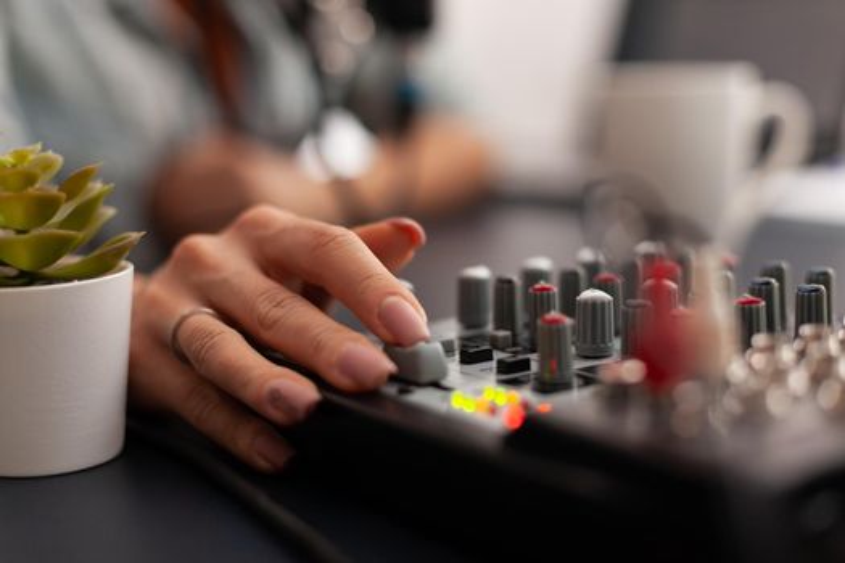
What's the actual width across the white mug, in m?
Approximately 0.111 meters
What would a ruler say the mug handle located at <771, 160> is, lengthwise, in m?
Approximately 0.093 meters
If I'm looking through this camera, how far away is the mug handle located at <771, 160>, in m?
Approximately 0.826 meters
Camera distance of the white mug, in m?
Approximately 0.816 meters
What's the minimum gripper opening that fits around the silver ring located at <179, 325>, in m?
Approximately 0.017 meters
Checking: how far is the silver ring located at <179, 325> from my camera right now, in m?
Approximately 0.484 meters
